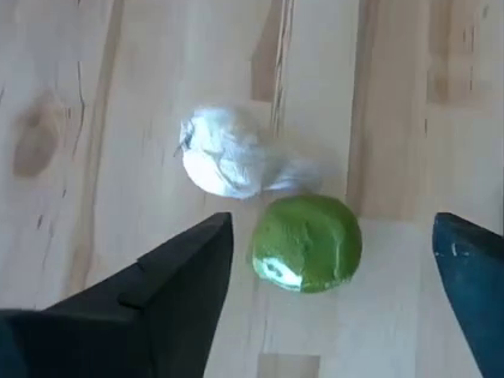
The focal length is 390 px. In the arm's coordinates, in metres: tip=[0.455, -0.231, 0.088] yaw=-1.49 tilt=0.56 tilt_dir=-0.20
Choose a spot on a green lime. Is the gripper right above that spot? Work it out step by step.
Green lime: pixel (306, 238)
Spot straight below the gripper: (305, 235)
Error right in the picture ≈ 0.000 m
Error up in the picture ≈ -0.001 m
Picture right, in the arm's axes = (cos(yaw), sin(yaw)) = (cos(-1.49), sin(-1.49)) = (0.081, -0.997)
Picture up, in the arm's axes = (-sin(yaw), cos(yaw)) = (0.997, 0.081)
Move = error right * picture right + error up * picture up = 0.000 * (0.081, -0.997) + (-0.001) * (0.997, 0.081) = (-0.001, 0.000) m
Goal = tip + move = (0.455, -0.231) + (-0.001, 0.000) = (0.454, -0.231) m
Distance to move = sqrt((-0.001)^2 + 0.000^2) = 0.001 m
Lined up (within 0.02 m)? 0.001 < 0.02, so yes
